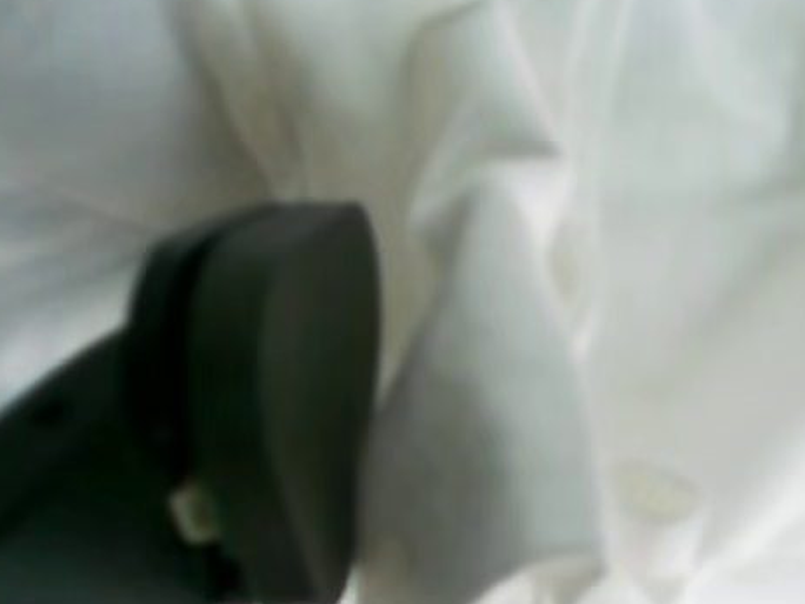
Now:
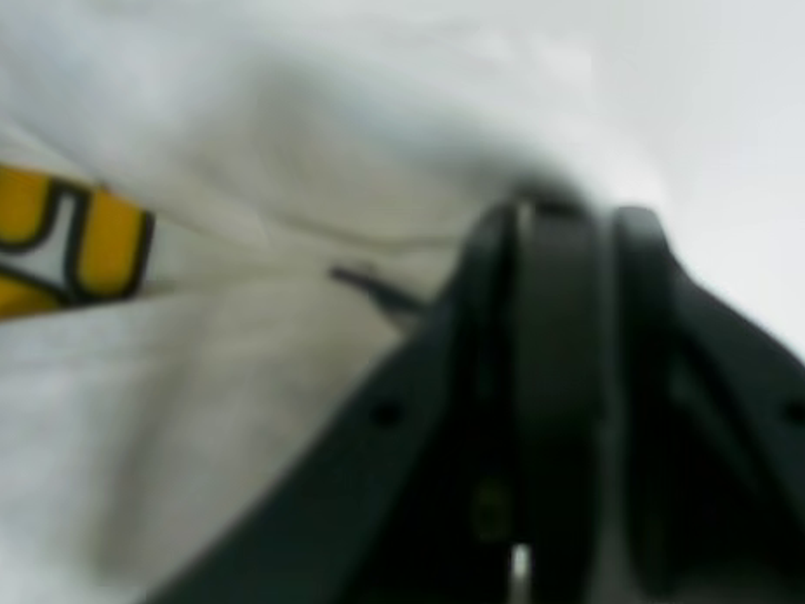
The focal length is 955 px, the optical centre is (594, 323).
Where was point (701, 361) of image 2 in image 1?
on the gripper
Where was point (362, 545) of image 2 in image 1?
on the gripper
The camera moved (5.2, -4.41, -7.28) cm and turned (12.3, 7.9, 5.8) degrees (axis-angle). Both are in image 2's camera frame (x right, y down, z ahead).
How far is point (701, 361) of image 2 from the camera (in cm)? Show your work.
Same point in image 1: it moves with the camera, so can't triangulate
Depth ≈ 9.4 cm
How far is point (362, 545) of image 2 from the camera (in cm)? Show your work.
Same point in image 1: it moves with the camera, so can't triangulate
Depth ≈ 7.0 cm
